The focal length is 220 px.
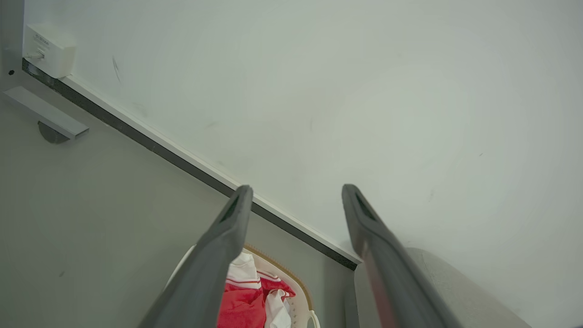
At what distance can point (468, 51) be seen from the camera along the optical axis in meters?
0.46

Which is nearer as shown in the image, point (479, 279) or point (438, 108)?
point (438, 108)

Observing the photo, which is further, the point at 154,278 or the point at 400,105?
the point at 400,105

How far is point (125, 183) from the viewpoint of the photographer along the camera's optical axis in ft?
1.81

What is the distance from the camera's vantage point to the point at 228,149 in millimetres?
642

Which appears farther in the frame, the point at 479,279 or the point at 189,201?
the point at 479,279

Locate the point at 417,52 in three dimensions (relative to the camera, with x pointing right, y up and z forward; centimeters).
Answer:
(27.3, 26.5, 47.0)

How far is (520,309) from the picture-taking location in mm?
981

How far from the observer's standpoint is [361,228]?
7.8 cm

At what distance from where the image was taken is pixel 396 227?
758 millimetres

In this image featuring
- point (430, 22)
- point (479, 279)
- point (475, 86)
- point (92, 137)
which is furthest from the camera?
point (479, 279)

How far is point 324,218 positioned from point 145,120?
0.62 m

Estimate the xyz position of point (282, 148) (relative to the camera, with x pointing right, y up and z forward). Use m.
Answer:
(-0.025, 0.073, 0.626)

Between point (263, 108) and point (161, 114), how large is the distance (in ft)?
0.93

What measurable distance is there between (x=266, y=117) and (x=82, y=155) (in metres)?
0.46

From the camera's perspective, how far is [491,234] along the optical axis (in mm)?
737

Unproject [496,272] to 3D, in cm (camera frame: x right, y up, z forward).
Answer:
(81.6, -39.1, 84.6)

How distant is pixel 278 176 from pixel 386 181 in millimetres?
322

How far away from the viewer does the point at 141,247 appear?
484mm

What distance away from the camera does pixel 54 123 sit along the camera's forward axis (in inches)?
17.74

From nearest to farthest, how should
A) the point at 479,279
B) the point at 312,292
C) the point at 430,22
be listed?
the point at 430,22
the point at 312,292
the point at 479,279

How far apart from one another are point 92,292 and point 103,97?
0.49 metres

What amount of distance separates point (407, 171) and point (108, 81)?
84.5 centimetres
